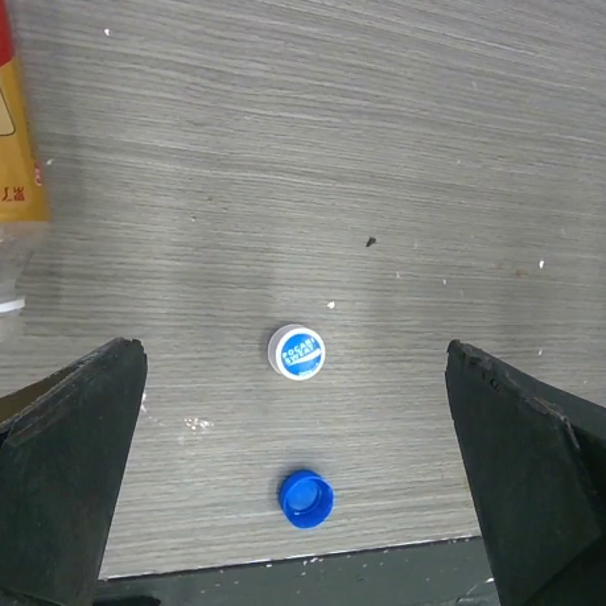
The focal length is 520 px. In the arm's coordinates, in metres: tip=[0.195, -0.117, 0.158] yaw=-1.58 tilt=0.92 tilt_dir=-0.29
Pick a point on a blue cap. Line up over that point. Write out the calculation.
Blue cap: pixel (306, 497)
Where the gripper would land: (207, 323)
Error right in the image ≈ 0.058 m
Error up in the image ≈ -0.104 m
Image right, in the arm's axes = (cos(yaw), sin(yaw)) = (cos(-1.58), sin(-1.58)) = (-0.009, -1.000)
Image up, in the arm's axes = (-sin(yaw), cos(yaw)) = (1.000, -0.009)
Move = error right × image right + error up × image up = 0.058 × (-0.009, -1.000) + (-0.104) × (1.000, -0.009) = (-0.105, -0.057) m
New position = tip + move = (0.195, -0.117) + (-0.105, -0.057) = (0.090, -0.174) m
Distance to move = √((-0.105)² + (-0.057)²) = 0.119 m
Lined up before moving (within 0.02 m)? 0.119 ≥ 0.02, so no
